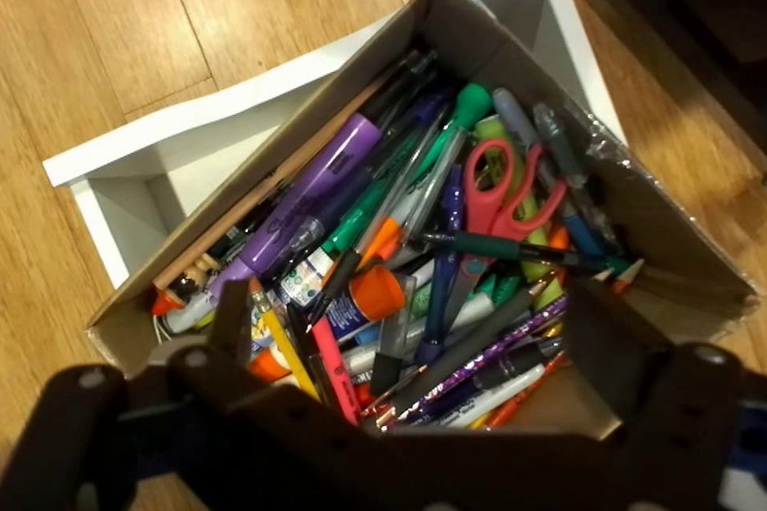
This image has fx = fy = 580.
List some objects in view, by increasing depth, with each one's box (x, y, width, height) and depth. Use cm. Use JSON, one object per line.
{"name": "purple marker", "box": [158, 52, 275, 281], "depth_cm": 28.0}
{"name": "blue pen", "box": [492, 88, 115, 168], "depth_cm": 29.2}
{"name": "dark green pen", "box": [416, 232, 210, 40], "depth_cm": 29.3}
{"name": "red scissors", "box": [445, 138, 122, 188], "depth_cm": 30.1}
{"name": "green marker", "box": [322, 84, 170, 172], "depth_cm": 30.8}
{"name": "blue pen", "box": [415, 164, 49, 202], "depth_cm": 31.4}
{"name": "pink highlighter", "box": [311, 317, 49, 108], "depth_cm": 31.5}
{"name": "green marker", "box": [491, 275, 33, 32], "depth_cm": 33.3}

